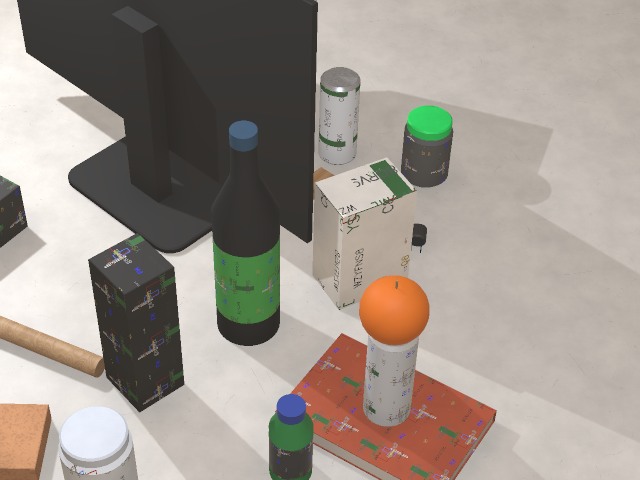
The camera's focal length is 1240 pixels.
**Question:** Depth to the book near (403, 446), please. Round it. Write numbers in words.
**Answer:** one hundred thirty-five centimetres

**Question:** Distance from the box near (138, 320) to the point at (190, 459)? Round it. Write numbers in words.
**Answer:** seventeen centimetres

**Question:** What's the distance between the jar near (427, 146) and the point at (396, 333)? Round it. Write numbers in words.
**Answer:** forty-five centimetres

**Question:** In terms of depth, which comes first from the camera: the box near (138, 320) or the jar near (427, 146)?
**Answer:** the box

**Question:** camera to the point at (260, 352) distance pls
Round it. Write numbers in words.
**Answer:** one hundred forty-six centimetres

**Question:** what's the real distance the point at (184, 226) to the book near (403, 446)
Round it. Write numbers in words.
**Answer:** forty-four centimetres

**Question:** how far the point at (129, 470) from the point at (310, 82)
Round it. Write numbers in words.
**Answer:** forty-four centimetres

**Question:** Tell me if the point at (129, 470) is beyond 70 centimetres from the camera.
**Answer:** yes

